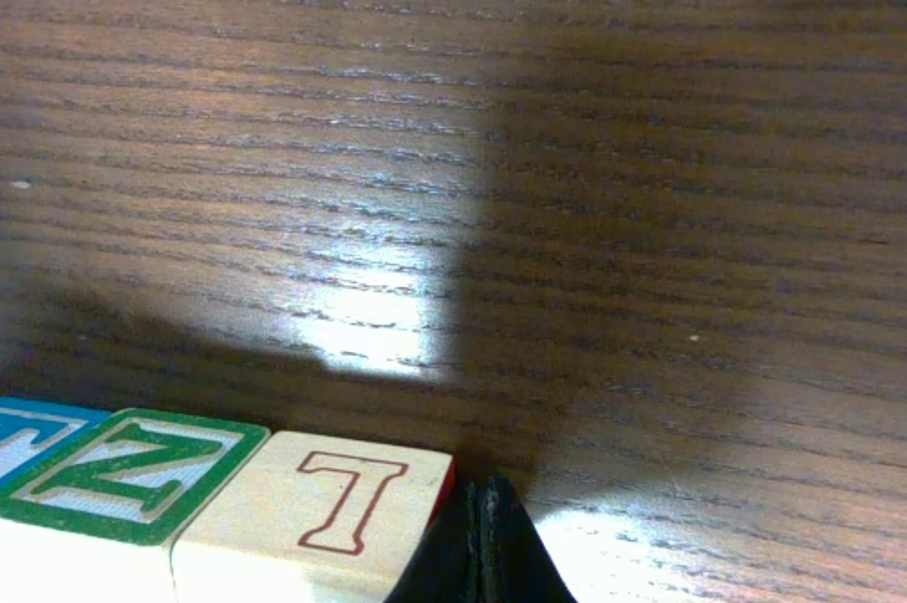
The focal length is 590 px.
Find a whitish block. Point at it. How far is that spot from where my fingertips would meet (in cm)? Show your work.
Where the fingertips would meet: pixel (466, 530), depth ≈ 9.5 cm
Whitish block: pixel (295, 551), depth ≈ 7.3 cm
Ahead = object depth - fingertip depth = 7.3 - 9.5 = -2.2 cm
Right of the fingertips ≈ -2.1 cm
Down from the fingertips ≈ -0.5 cm
Straight-line distance = sqrt(ahead^2 + right^2 + down^2) = sqrt((-2.2)^2 + (-2.1)^2 + (-0.5)^2) = 3.1 cm
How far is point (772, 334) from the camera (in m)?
0.08
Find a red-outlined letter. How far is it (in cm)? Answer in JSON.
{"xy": [335, 537], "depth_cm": 7.6}
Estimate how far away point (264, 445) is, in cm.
9.4
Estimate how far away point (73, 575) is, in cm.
7.7
